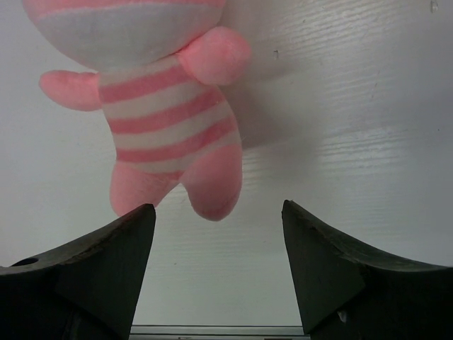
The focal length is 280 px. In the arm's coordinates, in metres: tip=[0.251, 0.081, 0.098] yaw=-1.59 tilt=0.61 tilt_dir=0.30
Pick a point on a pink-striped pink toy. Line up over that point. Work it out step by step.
Pink-striped pink toy: pixel (161, 56)
Spot straight below the gripper: (221, 203)
Offset right in the image ≈ -0.028 m
Offset up in the image ≈ 0.076 m
Image right, in the arm's axes = (cos(yaw), sin(yaw)) = (cos(-1.59), sin(-1.59)) = (-0.019, -1.000)
Image up, in the arm's axes = (-sin(yaw), cos(yaw)) = (1.000, -0.019)
Move = offset right × image right + offset up × image up = -0.028 × (-0.019, -1.000) + 0.076 × (1.000, -0.019) = (0.077, 0.027) m
New position = tip + move = (0.251, 0.081) + (0.077, 0.027) = (0.328, 0.108) m
Length of the move = √(0.077² + 0.027²) = 0.082 m
Already lined up (within 0.02 m)? 0.082 ≥ 0.02, so no
